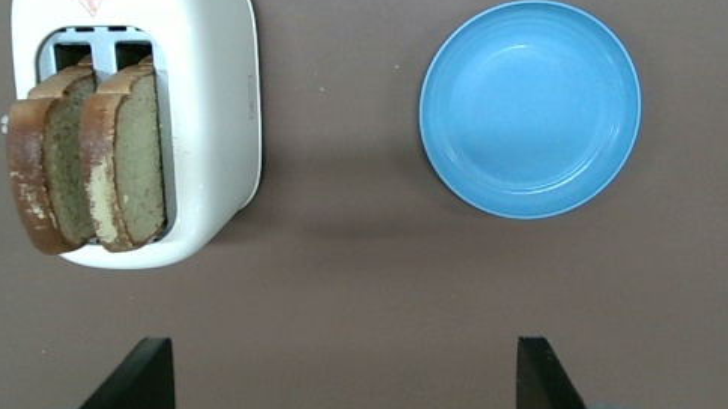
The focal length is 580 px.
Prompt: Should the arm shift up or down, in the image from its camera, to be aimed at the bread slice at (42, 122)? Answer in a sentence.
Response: Head up to aim at the bread slice at (42, 122).

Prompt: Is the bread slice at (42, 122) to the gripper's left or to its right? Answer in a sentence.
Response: For the bread slice at (42, 122), it's left.

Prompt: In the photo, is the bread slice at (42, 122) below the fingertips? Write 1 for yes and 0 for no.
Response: 0.

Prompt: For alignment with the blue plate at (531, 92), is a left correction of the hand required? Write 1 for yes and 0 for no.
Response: 0

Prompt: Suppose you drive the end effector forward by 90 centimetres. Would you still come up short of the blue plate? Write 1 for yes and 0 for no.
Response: 0

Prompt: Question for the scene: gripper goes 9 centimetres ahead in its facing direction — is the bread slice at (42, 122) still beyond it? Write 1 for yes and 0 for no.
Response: 1

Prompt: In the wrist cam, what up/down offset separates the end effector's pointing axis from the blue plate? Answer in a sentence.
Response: I'd say 6.3 centimetres up.

